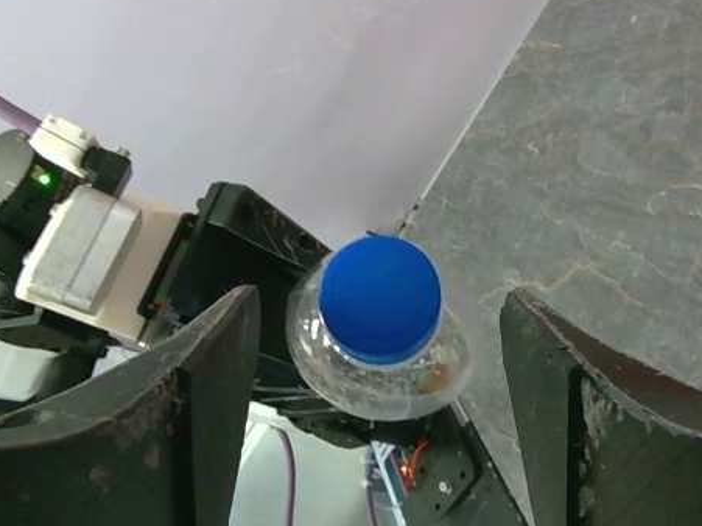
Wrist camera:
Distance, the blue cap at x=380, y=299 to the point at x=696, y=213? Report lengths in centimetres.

Approximately 36.8 centimetres

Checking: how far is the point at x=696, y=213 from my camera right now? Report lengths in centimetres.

Approximately 42.0 centimetres

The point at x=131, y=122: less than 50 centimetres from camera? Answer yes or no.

No

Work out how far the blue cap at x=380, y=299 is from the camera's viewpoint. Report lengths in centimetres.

Approximately 14.5 centimetres

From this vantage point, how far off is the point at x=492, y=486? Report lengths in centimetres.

Approximately 50.3 centimetres

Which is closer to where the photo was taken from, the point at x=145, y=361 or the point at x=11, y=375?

The point at x=145, y=361

